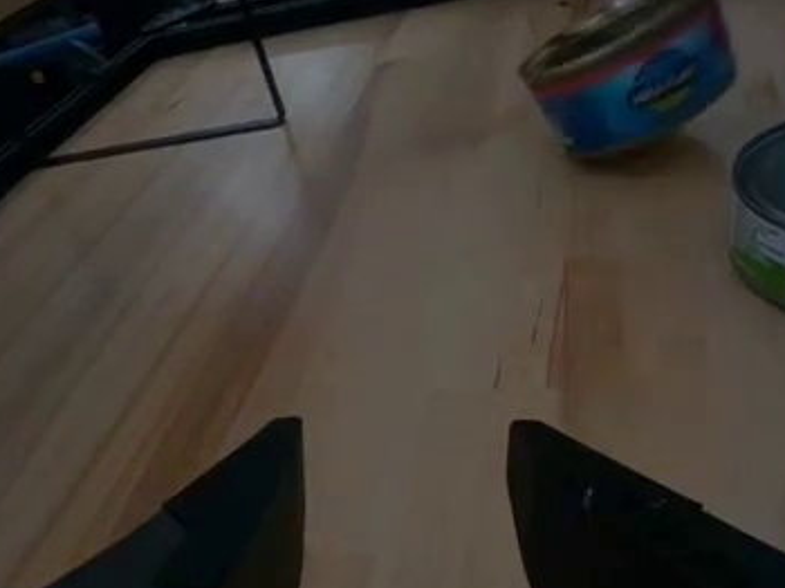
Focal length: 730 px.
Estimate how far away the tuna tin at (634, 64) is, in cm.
30.4
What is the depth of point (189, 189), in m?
0.43
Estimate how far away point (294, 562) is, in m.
0.09
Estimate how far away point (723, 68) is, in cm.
29.7
